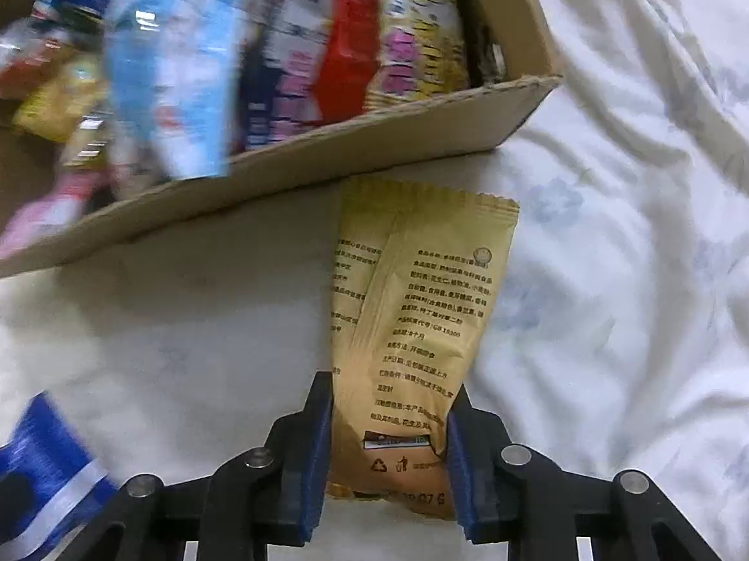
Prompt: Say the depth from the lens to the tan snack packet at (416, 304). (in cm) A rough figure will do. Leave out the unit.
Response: 11

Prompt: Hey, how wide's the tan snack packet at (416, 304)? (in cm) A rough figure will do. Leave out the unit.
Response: 4

